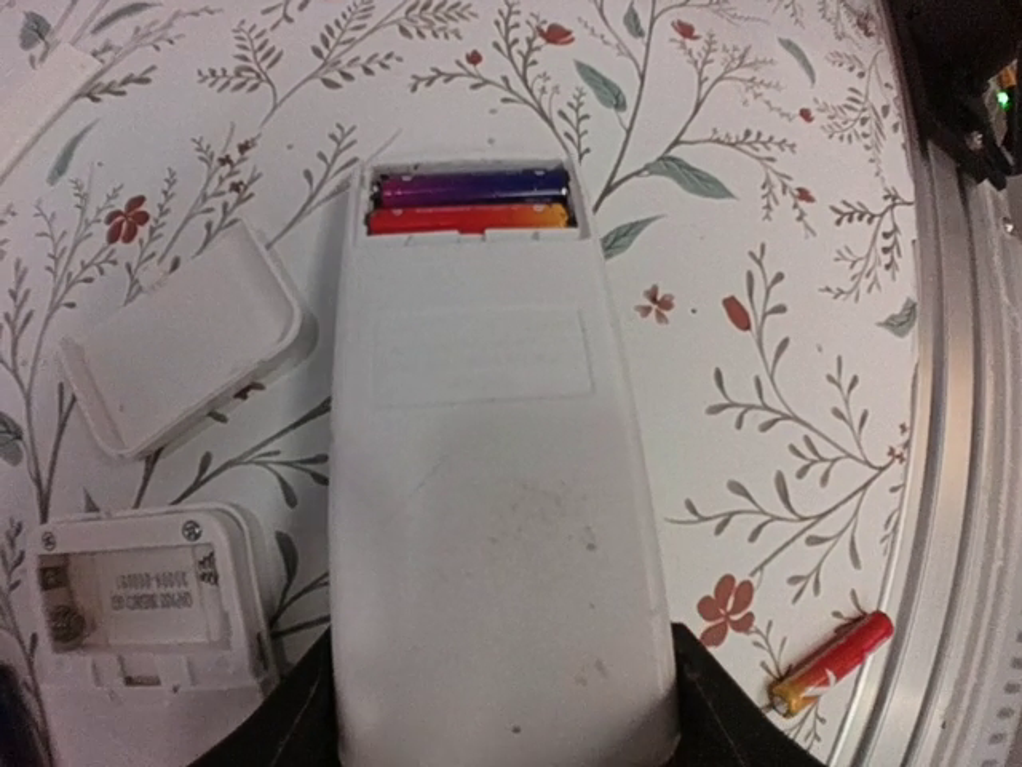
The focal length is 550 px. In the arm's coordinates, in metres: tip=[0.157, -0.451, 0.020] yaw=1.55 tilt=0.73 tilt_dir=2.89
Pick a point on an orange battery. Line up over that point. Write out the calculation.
Orange battery: at (467, 219)
Where the gripper would land: (507, 652)
Offset right in the image ≈ -0.009 m
Offset up in the image ≈ 0.089 m
Image right, in the arm's axes = (cos(yaw), sin(yaw)) = (cos(1.55), sin(1.55)) = (0.021, 1.000)
Image up, in the arm's axes = (-sin(yaw), cos(yaw)) = (-1.000, 0.021)
Move = offset right × image right + offset up × image up = -0.009 × (0.021, 1.000) + 0.089 × (-1.000, 0.021) = (-0.089, -0.007) m
New position = tip + move = (0.157, -0.451) + (-0.089, -0.007) = (0.068, -0.458) m
Distance to move = √((-0.089)² + (-0.007)²) = 0.089 m
Lined up to begin with (within 0.02 m)? 0.089 ≥ 0.02, so no
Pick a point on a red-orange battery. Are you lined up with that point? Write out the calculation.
Red-orange battery: at (847, 654)
Where the gripper would land: (507, 652)
Offset right in the image ≈ 0.094 m
Offset up in the image ≈ -0.018 m
Image right, in the arm's axes = (cos(yaw), sin(yaw)) = (cos(1.55), sin(1.55)) = (0.021, 1.000)
Image up, in the arm's axes = (-sin(yaw), cos(yaw)) = (-1.000, 0.021)
Move = offset right × image right + offset up × image up = 0.094 × (0.021, 1.000) + (-0.018) × (-1.000, 0.021) = (0.020, 0.094) m
New position = tip + move = (0.157, -0.451) + (0.020, 0.094) = (0.177, -0.357) m
Distance to move = √(0.020² + 0.094²) = 0.096 m
Lined up (within 0.02 m)? 0.096 ≥ 0.02, so no
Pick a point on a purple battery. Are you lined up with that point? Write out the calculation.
Purple battery: at (534, 184)
Where the gripper would land: (507, 652)
Offset right in the image ≈ 0.007 m
Offset up in the image ≈ 0.102 m
Image right, in the arm's axes = (cos(yaw), sin(yaw)) = (cos(1.55), sin(1.55)) = (0.021, 1.000)
Image up, in the arm's axes = (-sin(yaw), cos(yaw)) = (-1.000, 0.021)
Move = offset right × image right + offset up × image up = 0.007 × (0.021, 1.000) + 0.102 × (-1.000, 0.021) = (-0.102, 0.009) m
New position = tip + move = (0.157, -0.451) + (-0.102, 0.009) = (0.055, -0.442) m
Distance to move = √((-0.102)² + 0.009²) = 0.102 m
Lined up (within 0.02 m)? 0.102 ≥ 0.02, so no
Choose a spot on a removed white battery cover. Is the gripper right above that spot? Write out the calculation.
Removed white battery cover: at (221, 320)
Where the gripper would land: (507, 652)
Offset right in the image ≈ -0.064 m
Offset up in the image ≈ 0.068 m
Image right, in the arm's axes = (cos(yaw), sin(yaw)) = (cos(1.55), sin(1.55)) = (0.021, 1.000)
Image up, in the arm's axes = (-sin(yaw), cos(yaw)) = (-1.000, 0.021)
Move = offset right × image right + offset up × image up = -0.064 × (0.021, 1.000) + 0.068 × (-1.000, 0.021) = (-0.069, -0.063) m
New position = tip + move = (0.157, -0.451) + (-0.069, -0.063) = (0.088, -0.514) m
Distance to move = √((-0.069)² + (-0.063)²) = 0.093 m
Lined up (within 0.02 m)? 0.093 ≥ 0.02, so no
